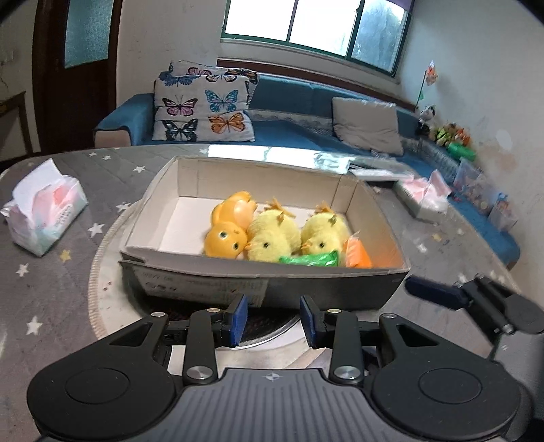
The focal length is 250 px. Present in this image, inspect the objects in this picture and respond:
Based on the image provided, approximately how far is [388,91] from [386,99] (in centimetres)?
30.8

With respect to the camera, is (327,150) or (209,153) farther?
(327,150)

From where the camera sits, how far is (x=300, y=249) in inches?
11.93

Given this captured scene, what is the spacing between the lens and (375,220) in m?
0.31

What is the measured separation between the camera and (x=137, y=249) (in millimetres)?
190

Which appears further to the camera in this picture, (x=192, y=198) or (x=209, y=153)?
(x=209, y=153)

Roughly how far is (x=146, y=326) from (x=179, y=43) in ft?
6.49

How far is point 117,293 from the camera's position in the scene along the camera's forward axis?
0.742ft

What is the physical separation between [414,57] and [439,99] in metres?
0.64

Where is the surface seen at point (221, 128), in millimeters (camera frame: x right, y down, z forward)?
(-306, -643, 1341)

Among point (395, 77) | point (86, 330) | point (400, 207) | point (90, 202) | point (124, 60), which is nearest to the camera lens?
point (86, 330)

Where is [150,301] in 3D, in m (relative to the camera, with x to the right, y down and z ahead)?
(-0.126, 0.063, 0.231)

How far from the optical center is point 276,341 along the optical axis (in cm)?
23.0

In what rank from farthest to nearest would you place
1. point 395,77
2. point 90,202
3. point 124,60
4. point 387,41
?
point 395,77 → point 387,41 → point 124,60 → point 90,202

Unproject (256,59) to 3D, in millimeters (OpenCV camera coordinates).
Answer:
(-152, -1585, 1813)

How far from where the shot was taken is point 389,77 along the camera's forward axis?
2.19m

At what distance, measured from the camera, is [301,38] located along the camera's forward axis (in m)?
1.88

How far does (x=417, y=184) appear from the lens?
0.48 m

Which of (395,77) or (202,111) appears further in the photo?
(395,77)

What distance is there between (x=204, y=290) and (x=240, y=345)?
0.06 m

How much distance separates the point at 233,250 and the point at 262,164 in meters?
0.15

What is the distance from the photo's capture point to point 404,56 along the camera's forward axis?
2.03 meters

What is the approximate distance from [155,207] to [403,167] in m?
0.67
